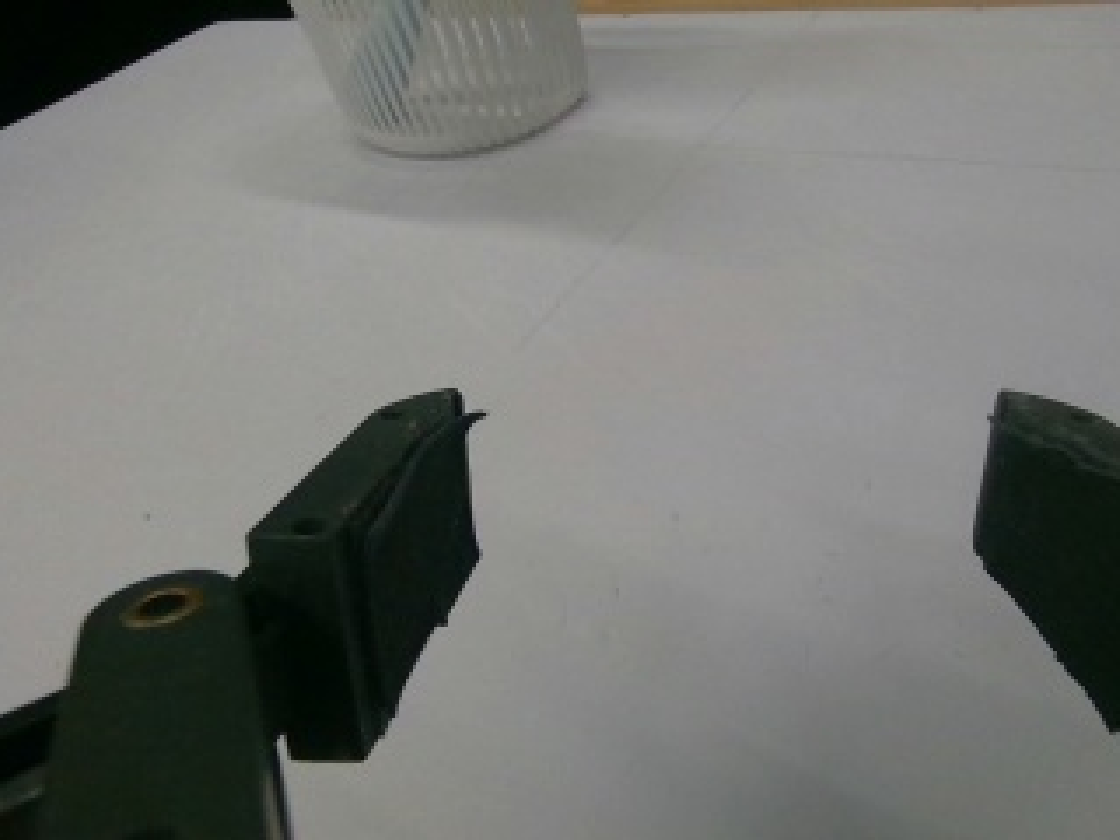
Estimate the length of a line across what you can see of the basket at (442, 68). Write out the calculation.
Actual size: about 11.6 cm
Edge pixels: (327, 78), (586, 78)
Size in the image = 586 - 327 = 259 px
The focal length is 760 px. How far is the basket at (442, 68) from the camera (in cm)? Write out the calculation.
Depth = focal length * actual size / size in the image = 760 * 11.6 / 259 = 34.0 cm
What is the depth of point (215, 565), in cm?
19.4
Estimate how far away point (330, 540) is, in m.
0.066
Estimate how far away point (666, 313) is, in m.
0.235
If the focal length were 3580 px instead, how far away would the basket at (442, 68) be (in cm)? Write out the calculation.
Depth = focal length * actual size / size in the image = 3580 * 11.6 / 259 = 160.3 cm
